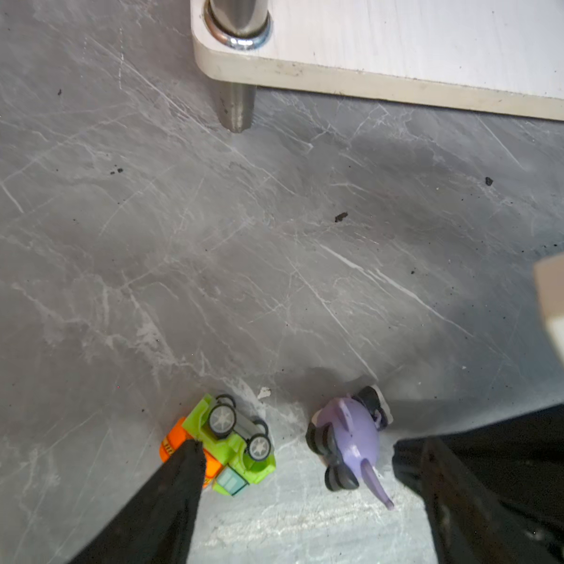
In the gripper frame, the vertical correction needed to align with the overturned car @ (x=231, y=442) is 4.3 cm down.
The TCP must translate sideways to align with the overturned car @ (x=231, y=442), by 3.7 cm to the left.
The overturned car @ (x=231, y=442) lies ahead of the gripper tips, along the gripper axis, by 3.9 cm.
